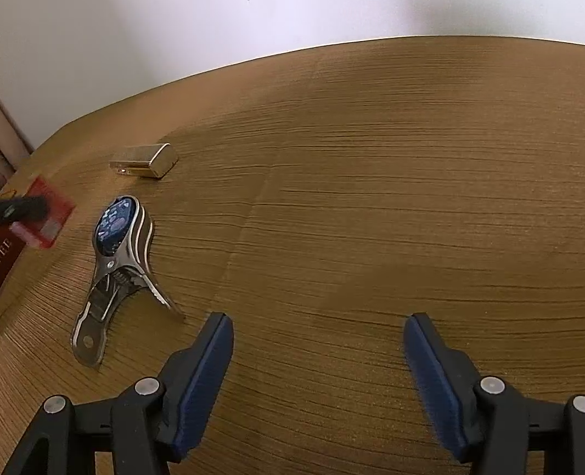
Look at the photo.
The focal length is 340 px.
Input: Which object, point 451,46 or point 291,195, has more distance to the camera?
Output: point 451,46
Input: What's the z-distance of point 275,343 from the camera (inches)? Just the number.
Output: 6.0
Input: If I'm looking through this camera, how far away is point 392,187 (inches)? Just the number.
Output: 7.7
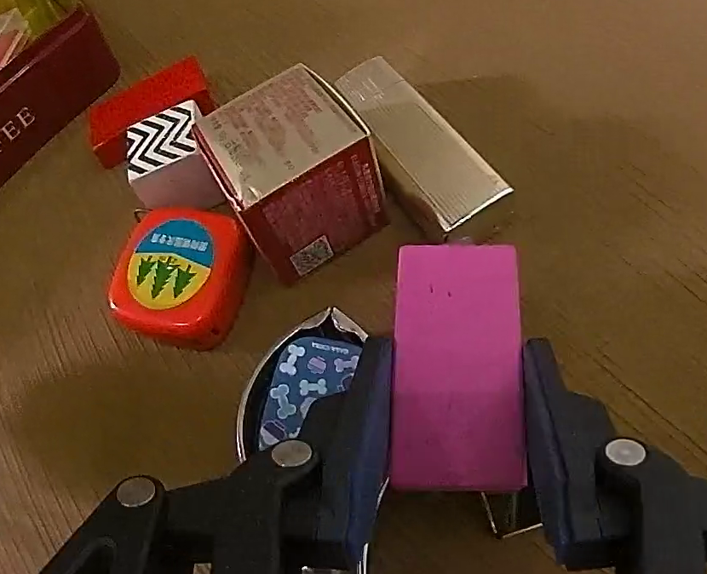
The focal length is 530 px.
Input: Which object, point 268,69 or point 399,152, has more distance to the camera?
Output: point 268,69
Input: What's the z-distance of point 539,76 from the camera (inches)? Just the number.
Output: 7.6
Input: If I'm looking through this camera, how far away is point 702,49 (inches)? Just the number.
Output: 7.4
